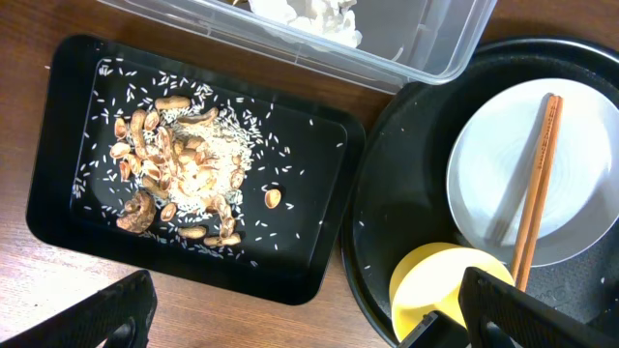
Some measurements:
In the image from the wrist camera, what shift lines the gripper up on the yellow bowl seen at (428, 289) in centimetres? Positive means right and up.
[+12.5, -18.0]
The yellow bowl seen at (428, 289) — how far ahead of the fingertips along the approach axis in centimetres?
17.0
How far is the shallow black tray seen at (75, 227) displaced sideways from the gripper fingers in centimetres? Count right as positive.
-23.4
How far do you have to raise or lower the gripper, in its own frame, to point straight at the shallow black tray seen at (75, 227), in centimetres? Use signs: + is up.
-11.3
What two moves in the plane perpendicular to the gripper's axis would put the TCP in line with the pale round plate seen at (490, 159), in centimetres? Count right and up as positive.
[+18.5, -5.4]
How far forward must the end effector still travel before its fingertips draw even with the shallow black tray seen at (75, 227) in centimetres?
18.5
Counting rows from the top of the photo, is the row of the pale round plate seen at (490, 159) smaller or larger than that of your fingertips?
smaller
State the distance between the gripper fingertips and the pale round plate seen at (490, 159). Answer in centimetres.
29.5
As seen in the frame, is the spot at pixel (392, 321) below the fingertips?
yes
